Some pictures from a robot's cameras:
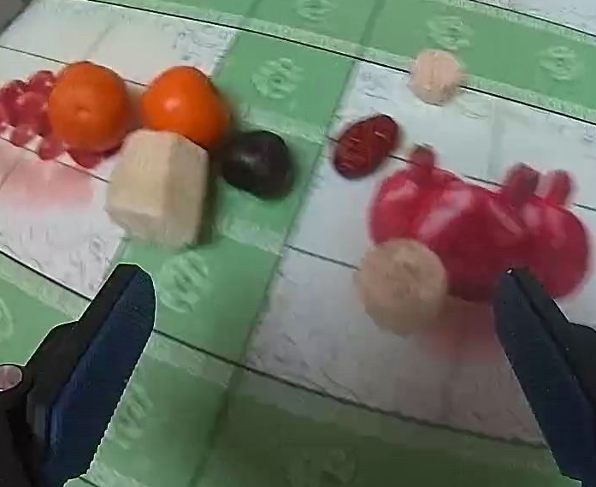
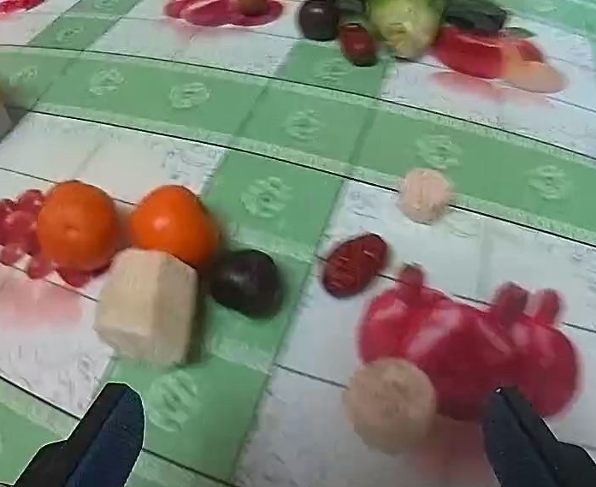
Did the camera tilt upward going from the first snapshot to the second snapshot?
yes
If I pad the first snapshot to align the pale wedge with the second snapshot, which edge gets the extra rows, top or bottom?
top
